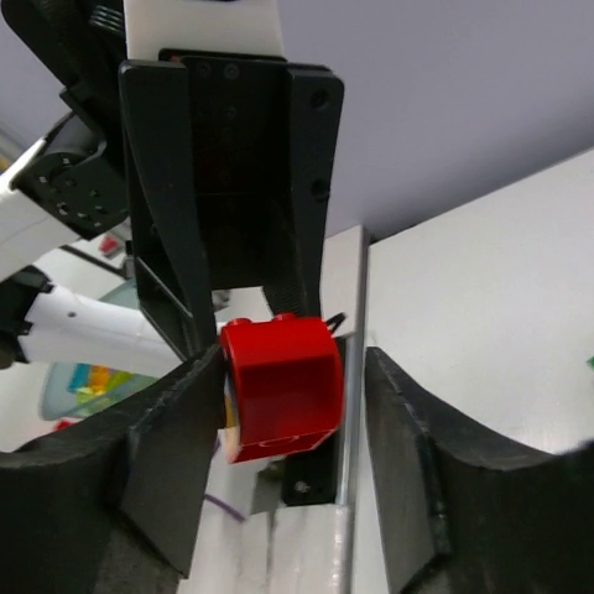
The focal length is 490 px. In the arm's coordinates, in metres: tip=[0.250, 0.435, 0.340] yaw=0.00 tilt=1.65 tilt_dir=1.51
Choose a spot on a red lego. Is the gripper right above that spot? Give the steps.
Red lego: at (285, 365)
Going straight down, the gripper lands at: (292, 354)
Gap right in the picture ≈ 0.000 m
Gap up in the picture ≈ -0.007 m
Picture right, in the arm's axes = (cos(yaw), sin(yaw)) = (cos(0.00), sin(0.00)) = (1.000, 0.000)
Picture up, in the arm's axes = (-sin(yaw), cos(yaw)) = (0.000, 1.000)
Move = gap right × picture right + gap up × picture up = 0.000 × (1.000, 0.000) + (-0.007) × (0.000, 1.000) = (0.000, -0.007) m
Target = tip + move = (0.250, 0.435) + (0.000, -0.007) = (0.250, 0.428) m
Distance to move = √(0.000² + (-0.007)²) = 0.007 m
Lined up (within 0.02 m)? 0.007 < 0.02, so yes
